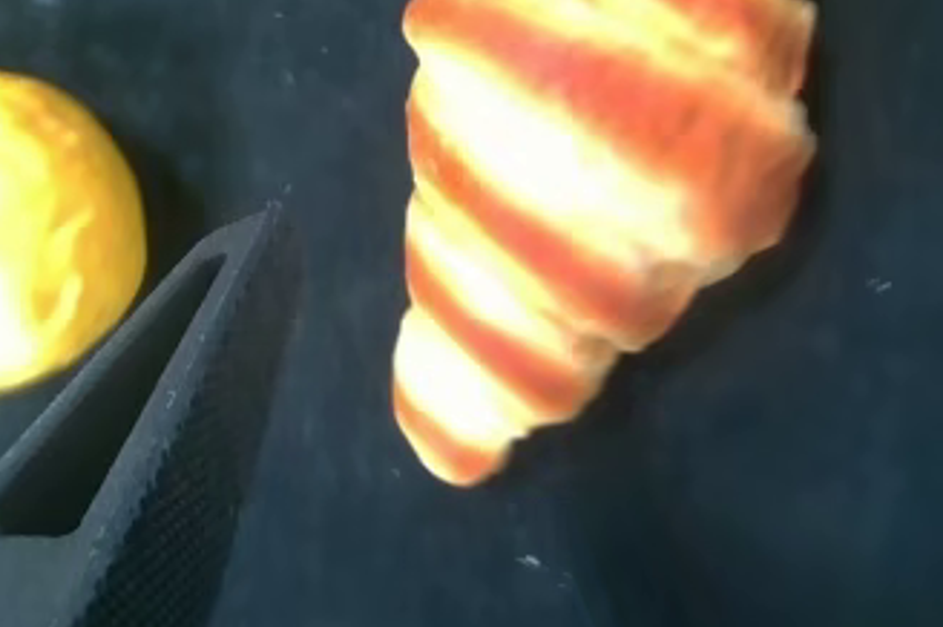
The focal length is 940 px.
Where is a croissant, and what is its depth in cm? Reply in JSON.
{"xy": [608, 130], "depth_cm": 16.1}
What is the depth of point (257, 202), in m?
0.22
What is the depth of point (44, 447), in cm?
8.1
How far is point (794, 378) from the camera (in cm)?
21.5
